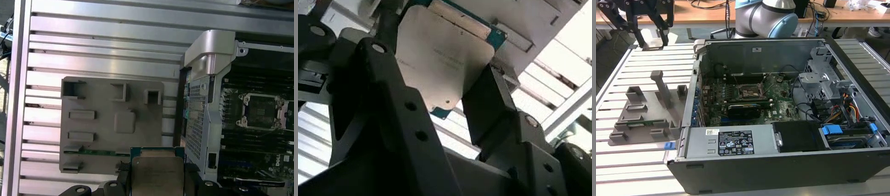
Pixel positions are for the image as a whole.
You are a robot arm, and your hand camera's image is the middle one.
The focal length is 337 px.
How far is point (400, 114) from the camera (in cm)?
8.4
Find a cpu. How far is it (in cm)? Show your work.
Pixel: (441, 50)
Endpoints: (400, 20), (475, 78)
Apparent span = sqrt((475 - 400)**2 + (78 - 20)**2) = 95 px
Actual span ~ 4.3 cm
Depth = focal length * actual span / apparent span = 337 * 4.3 / 95 = 15.3 cm
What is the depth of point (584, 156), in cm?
11.4
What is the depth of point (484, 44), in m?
0.144
